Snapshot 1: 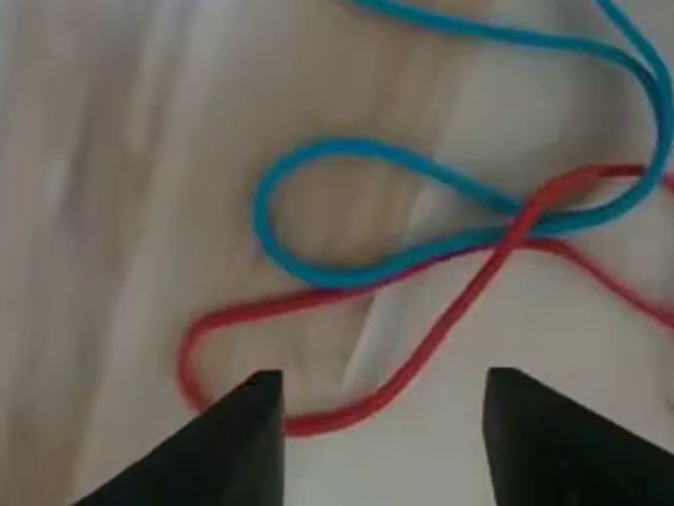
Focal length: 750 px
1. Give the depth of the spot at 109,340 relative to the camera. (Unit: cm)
13.9
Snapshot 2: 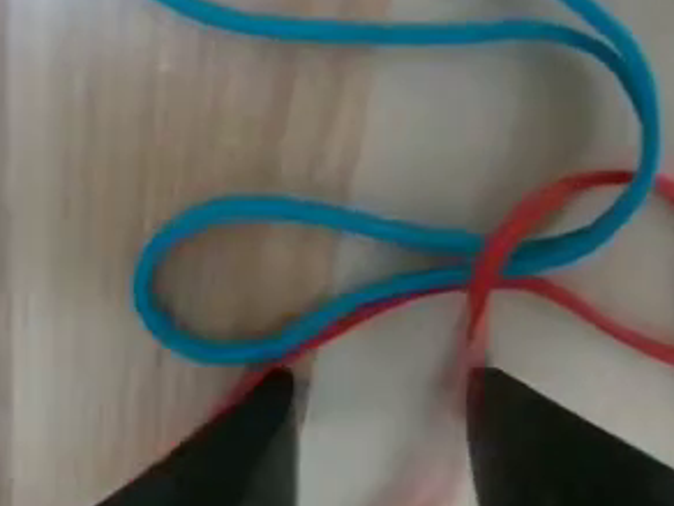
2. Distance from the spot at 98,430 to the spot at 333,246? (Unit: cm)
4.2
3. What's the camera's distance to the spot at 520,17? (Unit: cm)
8.4
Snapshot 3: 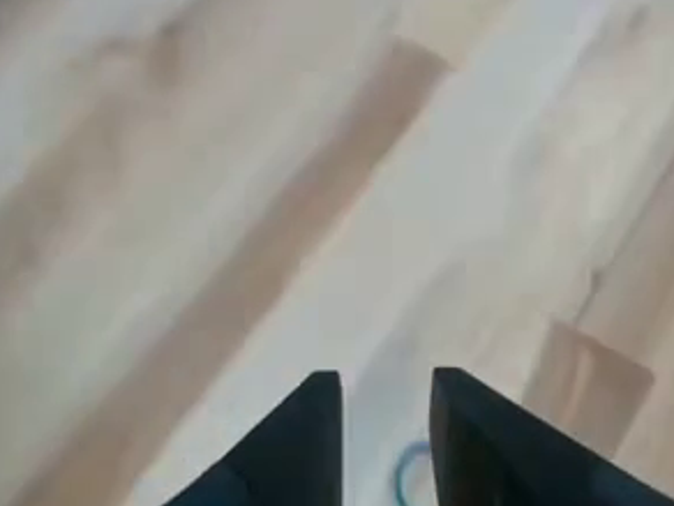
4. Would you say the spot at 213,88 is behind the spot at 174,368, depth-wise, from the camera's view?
Yes.
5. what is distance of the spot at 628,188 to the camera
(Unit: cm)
29.9
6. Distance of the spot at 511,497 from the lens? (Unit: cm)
7.3
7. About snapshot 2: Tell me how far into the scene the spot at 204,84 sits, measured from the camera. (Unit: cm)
8.7
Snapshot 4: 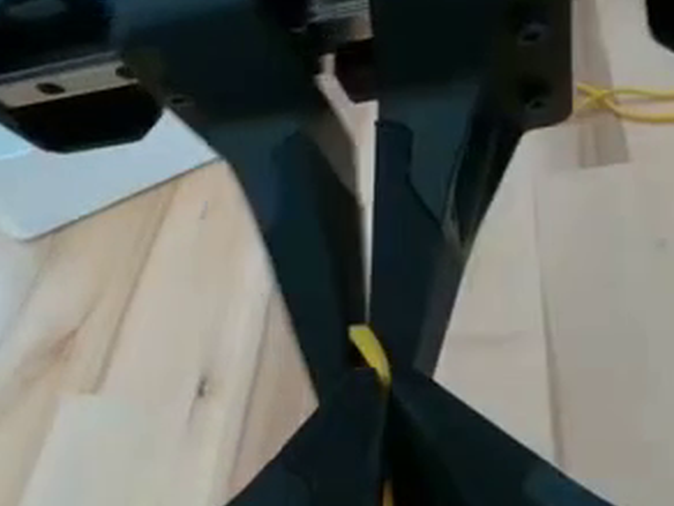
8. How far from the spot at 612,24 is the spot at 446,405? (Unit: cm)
38.5
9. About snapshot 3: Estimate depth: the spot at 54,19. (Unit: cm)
36.6
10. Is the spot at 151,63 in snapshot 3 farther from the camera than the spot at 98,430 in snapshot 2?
Yes.
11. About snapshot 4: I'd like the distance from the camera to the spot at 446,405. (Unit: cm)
9.2
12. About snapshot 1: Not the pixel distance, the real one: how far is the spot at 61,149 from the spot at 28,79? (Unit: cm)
1.2
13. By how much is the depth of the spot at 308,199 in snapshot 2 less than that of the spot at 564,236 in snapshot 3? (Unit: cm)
19.9
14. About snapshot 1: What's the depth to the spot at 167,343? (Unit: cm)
13.9
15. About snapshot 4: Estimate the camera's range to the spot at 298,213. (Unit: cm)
12.7
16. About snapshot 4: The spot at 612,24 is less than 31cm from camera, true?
No.
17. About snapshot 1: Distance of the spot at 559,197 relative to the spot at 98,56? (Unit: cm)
7.9
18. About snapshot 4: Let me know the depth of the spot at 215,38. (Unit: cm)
12.5
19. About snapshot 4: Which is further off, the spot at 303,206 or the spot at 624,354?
spot at 624,354
